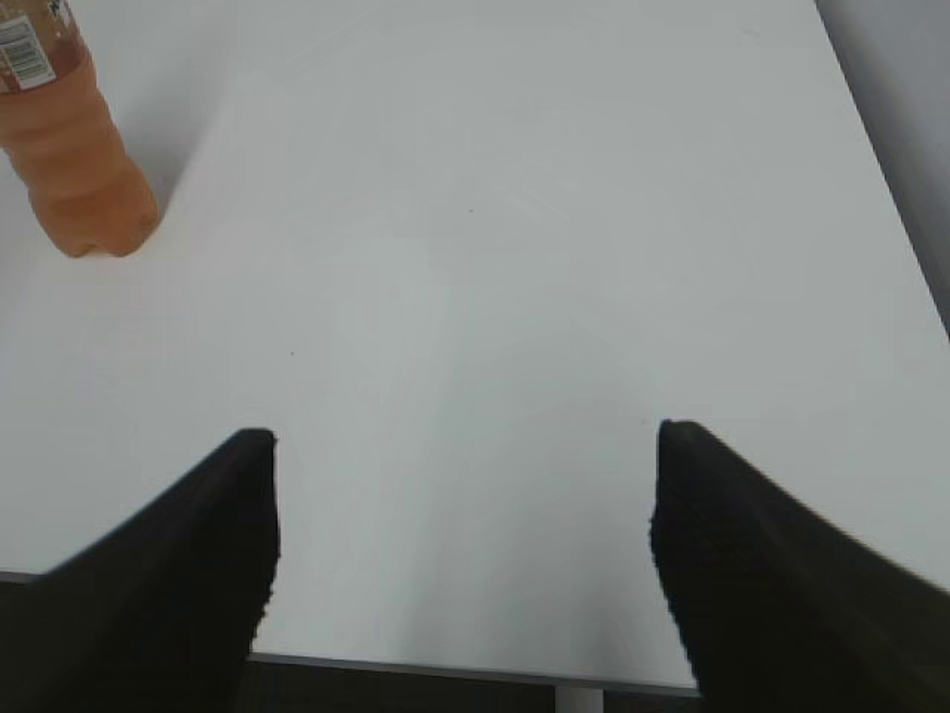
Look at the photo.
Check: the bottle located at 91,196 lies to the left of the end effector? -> yes
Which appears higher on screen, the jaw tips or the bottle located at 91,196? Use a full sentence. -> In the image, the bottle located at 91,196 appears higher than the jaw tips.
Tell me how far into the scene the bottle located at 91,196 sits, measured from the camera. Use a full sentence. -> The depth of the bottle located at 91,196 is 39.8 centimetres.
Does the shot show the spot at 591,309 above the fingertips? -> Yes.
